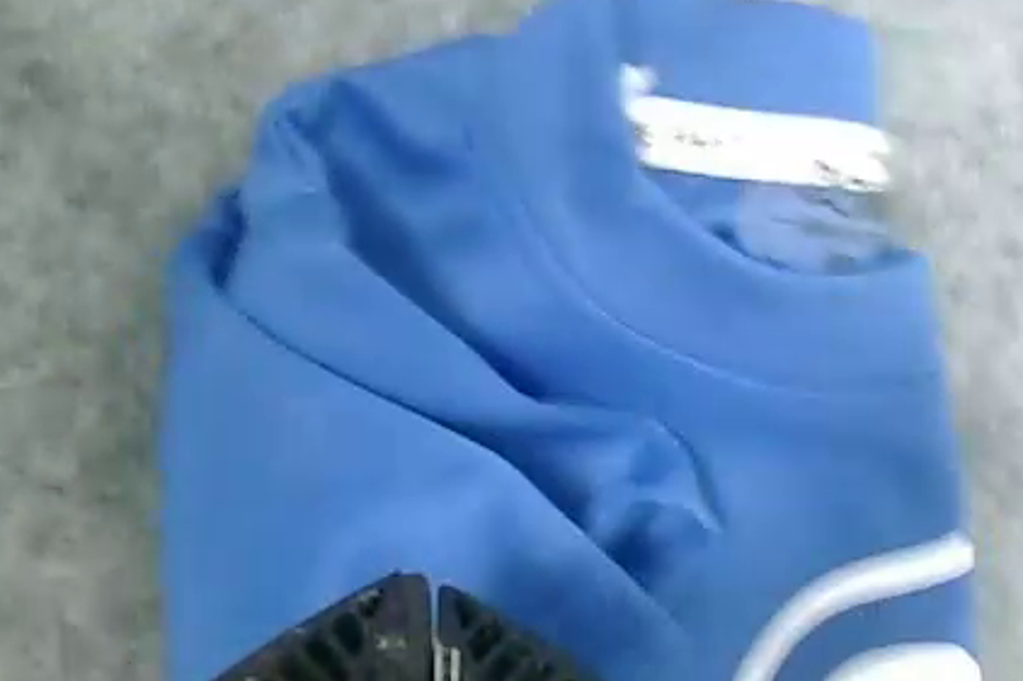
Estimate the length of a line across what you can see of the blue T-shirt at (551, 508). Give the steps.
Physical span ≈ 13.1 cm
Endpoints: (164, 548), (955, 468)
Span in pixels = √((955 − 164)² + (548 − 468)²) = 795 px
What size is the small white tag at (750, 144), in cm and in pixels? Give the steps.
Physical span ≈ 4.1 cm
Endpoints: (634, 128), (886, 163)
Span in pixels = √((886 − 634)² + (163 − 128)²) = 254 px
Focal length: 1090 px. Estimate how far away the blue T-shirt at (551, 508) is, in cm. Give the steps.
Depth = focal length × physical span ÷ span in pixels = 1090 × 13.1 ÷ 795 = 18.0 cm
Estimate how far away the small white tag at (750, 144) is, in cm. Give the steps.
Depth = focal length × physical span ÷ span in pixels = 1090 × 4.1 ÷ 254 = 17.6 cm
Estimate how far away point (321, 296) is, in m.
0.157
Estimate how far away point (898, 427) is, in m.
0.185
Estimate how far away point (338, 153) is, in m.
0.159
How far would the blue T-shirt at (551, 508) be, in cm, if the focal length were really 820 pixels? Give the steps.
Depth = focal length × physical span ÷ span in pixels = 820 × 13.1 ÷ 795 = 13.5 cm
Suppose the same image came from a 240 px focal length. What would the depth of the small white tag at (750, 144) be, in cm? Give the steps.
Depth = focal length × physical span ÷ span in pixels = 240 × 4.1 ÷ 254 = 3.9 cm
